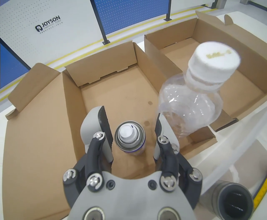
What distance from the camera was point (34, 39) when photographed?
1439 mm

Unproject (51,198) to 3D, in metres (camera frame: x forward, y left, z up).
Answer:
(0.151, 0.134, -0.141)

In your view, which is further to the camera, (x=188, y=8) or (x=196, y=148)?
(x=188, y=8)

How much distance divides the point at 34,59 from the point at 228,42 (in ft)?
8.450

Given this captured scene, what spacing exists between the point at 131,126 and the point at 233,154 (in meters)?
0.227

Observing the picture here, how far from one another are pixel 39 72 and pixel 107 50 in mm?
190

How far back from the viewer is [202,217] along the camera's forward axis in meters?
0.152

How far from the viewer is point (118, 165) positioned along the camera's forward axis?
206 millimetres

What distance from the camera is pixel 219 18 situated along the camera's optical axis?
392 mm

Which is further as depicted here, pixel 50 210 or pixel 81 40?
pixel 81 40

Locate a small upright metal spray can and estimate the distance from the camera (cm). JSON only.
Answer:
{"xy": [130, 139], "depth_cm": 12.1}

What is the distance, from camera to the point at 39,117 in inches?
9.38

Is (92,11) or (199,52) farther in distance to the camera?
(92,11)

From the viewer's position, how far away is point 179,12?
212.0 cm

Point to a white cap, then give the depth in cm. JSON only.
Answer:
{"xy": [214, 62], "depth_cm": 5.6}

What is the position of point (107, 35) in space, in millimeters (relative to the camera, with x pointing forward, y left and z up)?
(1909, 481, 1574)

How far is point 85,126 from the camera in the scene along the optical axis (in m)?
0.105

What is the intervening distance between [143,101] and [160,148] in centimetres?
18.9

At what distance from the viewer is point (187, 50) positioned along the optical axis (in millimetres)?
331
